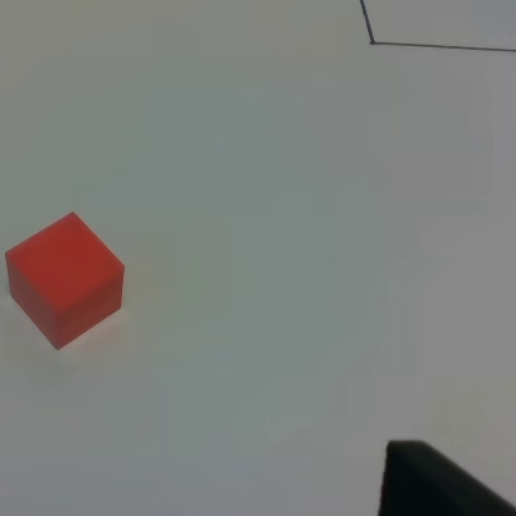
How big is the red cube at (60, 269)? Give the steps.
Actual size ≈ 5.0 cm
Opposite edges: (36, 234), (96, 323)
Size in pixels = √((96 − 36)² + (323 − 234)²) = 107 px
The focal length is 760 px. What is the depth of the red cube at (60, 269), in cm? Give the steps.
Distance = focal length × actual size / size in pixels = 760 × 5.0 / 107 = 35.5 cm
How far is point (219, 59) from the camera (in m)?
0.468
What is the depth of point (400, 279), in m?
0.391
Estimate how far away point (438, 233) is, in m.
0.409
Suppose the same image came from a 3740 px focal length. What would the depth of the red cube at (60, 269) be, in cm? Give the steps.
Distance = focal length × actual size / size in pixels = 3740 × 5.0 / 107 = 174.8 cm
